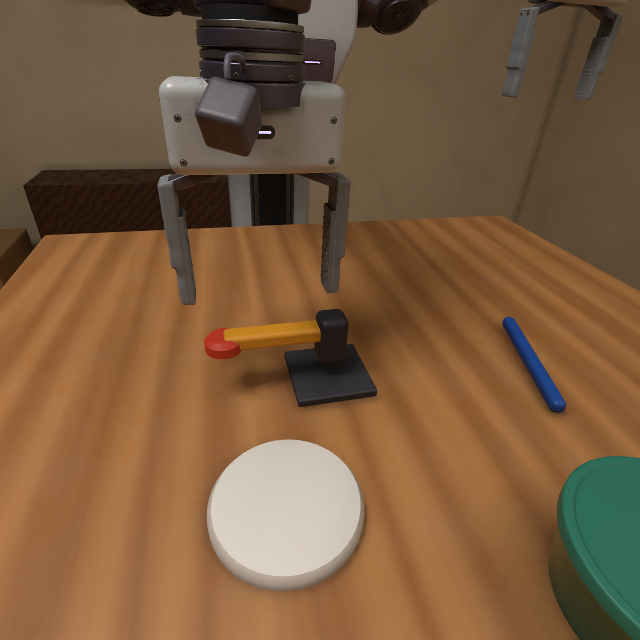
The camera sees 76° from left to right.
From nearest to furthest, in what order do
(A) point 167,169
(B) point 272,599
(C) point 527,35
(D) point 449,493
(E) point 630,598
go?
(E) point 630,598 < (B) point 272,599 < (D) point 449,493 < (C) point 527,35 < (A) point 167,169

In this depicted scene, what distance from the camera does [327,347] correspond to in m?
0.34

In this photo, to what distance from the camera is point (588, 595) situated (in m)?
0.20

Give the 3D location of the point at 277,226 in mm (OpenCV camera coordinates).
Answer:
(-72, -159, 698)

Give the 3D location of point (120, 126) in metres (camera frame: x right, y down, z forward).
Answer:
(-0.980, -0.951, 2.013)

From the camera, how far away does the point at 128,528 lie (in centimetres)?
25.0

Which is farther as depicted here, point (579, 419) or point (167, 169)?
point (167, 169)

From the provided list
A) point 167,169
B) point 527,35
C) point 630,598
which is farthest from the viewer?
point 167,169

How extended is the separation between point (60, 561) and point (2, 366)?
0.710 feet

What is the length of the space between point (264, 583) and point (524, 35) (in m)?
0.62

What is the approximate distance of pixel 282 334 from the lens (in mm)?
330

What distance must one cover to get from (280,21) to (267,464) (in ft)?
0.87

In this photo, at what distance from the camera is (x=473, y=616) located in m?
0.22

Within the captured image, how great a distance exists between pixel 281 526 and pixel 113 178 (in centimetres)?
213.0

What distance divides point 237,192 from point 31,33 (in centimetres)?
156.4

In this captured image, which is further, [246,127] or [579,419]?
[579,419]

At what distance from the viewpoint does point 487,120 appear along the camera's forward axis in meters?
2.45

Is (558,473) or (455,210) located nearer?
(558,473)

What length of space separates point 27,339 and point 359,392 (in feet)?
1.08

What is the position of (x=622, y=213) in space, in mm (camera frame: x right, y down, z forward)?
(1562, -550, 2116)

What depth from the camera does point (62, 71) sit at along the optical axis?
1847 mm

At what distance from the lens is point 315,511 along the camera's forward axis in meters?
0.25

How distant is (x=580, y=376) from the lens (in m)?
0.39
